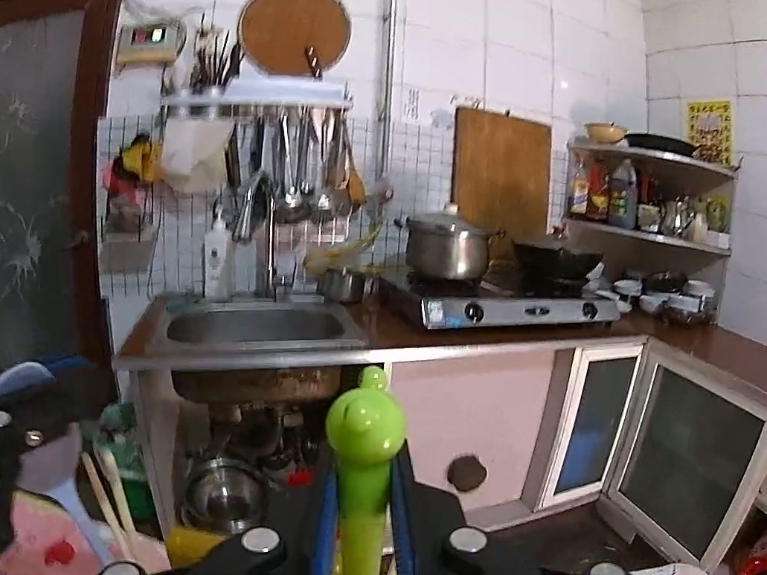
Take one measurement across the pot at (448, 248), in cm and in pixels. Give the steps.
Actual size ≈ 20.7 cm
Edges: (443, 209), (463, 279)
Size in the image = √((463 - 443)² + (279 - 209)²) = 73 px
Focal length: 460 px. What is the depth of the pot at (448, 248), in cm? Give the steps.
Depth = focal length · actual size / size in the image = 460 · 20.7 / 73 = 130.4 cm
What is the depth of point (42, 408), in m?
0.117
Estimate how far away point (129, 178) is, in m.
1.111
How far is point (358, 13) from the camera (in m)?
1.298
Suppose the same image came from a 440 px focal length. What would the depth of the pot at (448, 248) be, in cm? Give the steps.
Depth = focal length · actual size / size in the image = 440 · 20.7 / 73 = 124.8 cm
